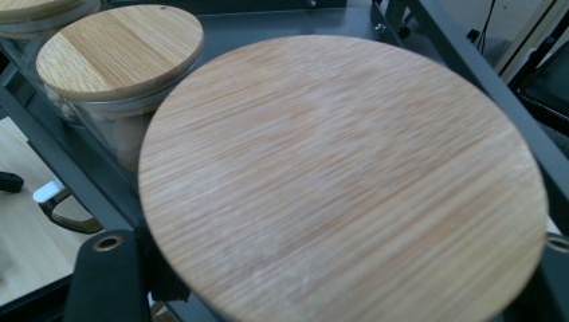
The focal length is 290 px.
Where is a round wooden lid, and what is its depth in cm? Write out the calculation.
Location: (124, 51)
Edges: (37, 70), (202, 37)
Size in pixels = sqrt((202 - 37)^2 + (70 - 37)^2) = 168 px
Actual size ≈ 6.3 cm
Depth = focal length * actual size / size in pixels = 290 * 6.3 / 168 = 10.9 cm
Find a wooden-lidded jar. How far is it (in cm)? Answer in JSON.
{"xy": [32, 18], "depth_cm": 13.3}
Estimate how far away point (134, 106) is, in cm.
10.9
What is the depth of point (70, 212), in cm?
30.4
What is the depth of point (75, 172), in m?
0.16
